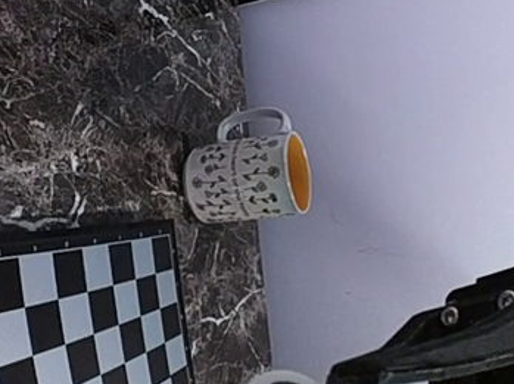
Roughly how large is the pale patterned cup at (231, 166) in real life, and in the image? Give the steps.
Real size ≈ 13.7 cm
Opposite edges: (184, 172), (307, 157)
Size in the image = sqrt((307 - 184)^2 + (172 - 157)^2) = 124 px
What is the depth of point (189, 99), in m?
0.580
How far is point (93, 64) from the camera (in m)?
0.412
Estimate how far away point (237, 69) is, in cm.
74.8
